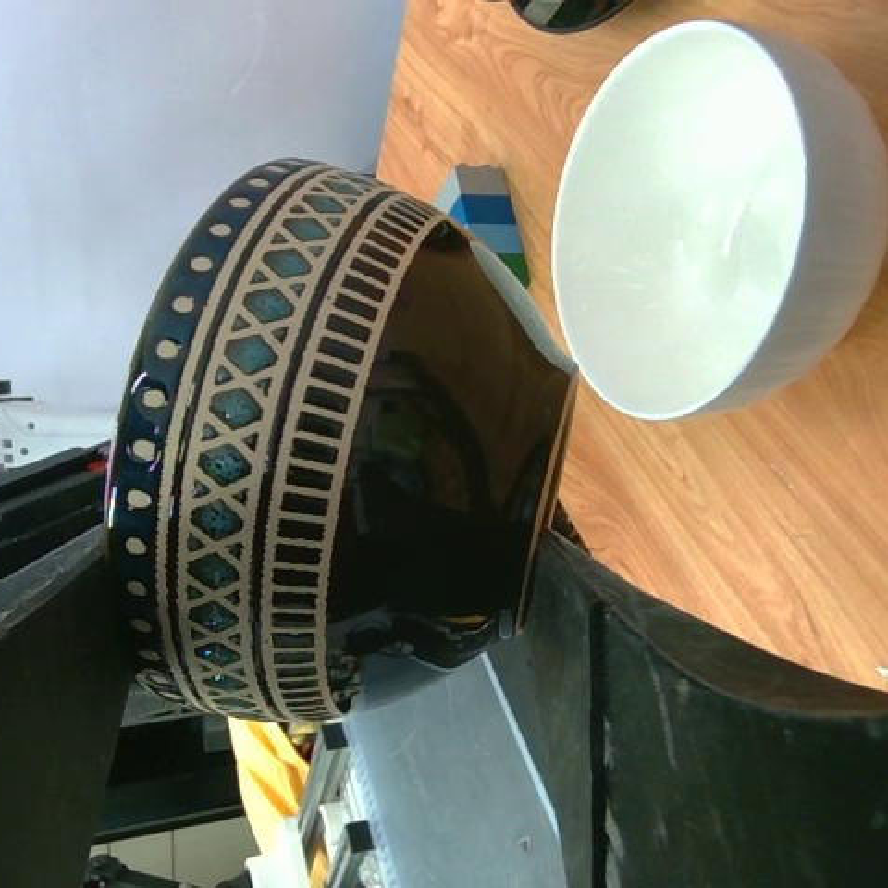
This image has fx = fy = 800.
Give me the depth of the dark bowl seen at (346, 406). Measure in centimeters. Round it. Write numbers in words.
Twelve centimetres
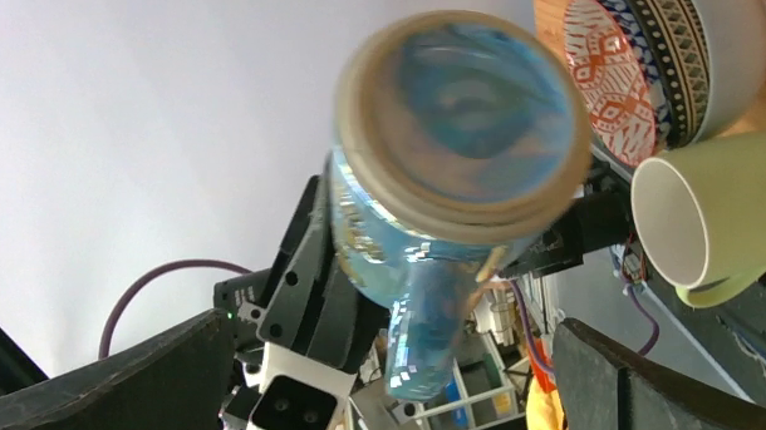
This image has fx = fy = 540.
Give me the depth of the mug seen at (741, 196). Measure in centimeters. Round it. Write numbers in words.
Twenty-eight centimetres
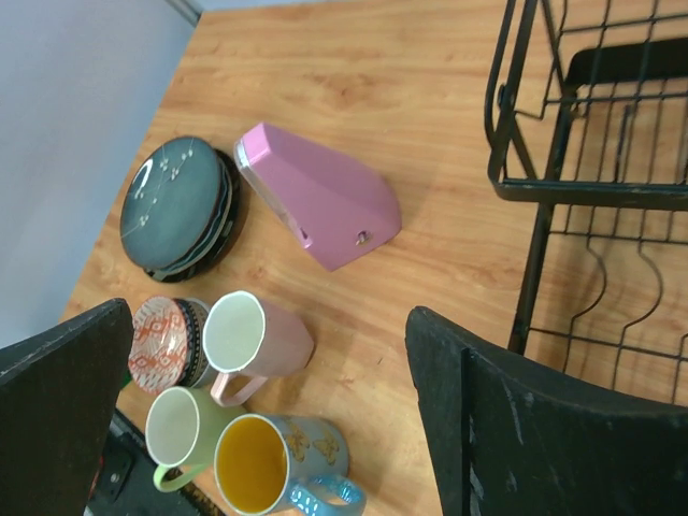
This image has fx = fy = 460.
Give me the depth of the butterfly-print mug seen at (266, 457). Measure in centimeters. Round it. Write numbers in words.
Forty-six centimetres
